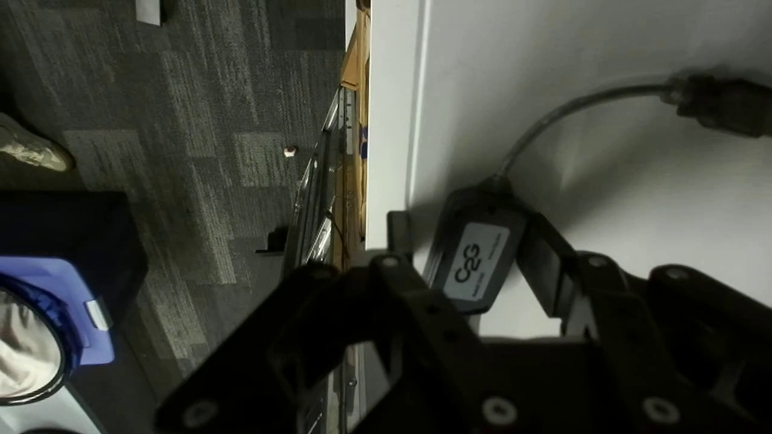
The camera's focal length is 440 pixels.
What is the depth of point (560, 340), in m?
0.097
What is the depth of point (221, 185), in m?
1.759
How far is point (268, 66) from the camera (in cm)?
151.1
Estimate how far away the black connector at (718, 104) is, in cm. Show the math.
Actual size ≈ 1.4 cm
Edges: (714, 128), (724, 80)
Apparent size = √((724 − 714)² + (128 − 80)²) = 49 px
Distance = focal length × actual size ÷ apparent size = 440 × 1.4 ÷ 49 = 12.6 cm
